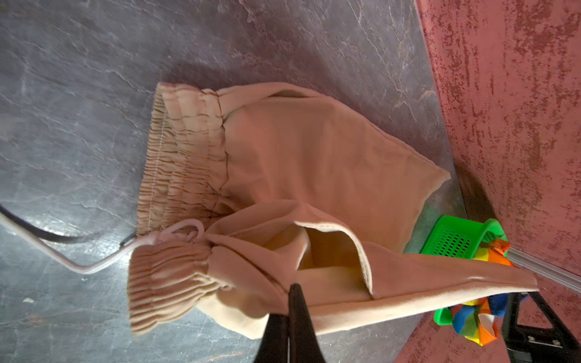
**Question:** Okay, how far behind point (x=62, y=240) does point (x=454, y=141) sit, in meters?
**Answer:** 0.298

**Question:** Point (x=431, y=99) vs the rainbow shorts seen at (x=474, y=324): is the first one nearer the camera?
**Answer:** Yes.

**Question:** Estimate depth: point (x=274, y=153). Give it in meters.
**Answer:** 0.226

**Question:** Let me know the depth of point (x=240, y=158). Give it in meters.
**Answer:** 0.203

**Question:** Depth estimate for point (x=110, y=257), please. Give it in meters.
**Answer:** 0.182

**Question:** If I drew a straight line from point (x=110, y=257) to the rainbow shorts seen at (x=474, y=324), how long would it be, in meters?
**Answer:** 0.746

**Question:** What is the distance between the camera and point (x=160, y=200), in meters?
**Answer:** 0.186

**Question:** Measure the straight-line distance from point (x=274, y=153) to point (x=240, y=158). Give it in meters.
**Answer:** 0.040

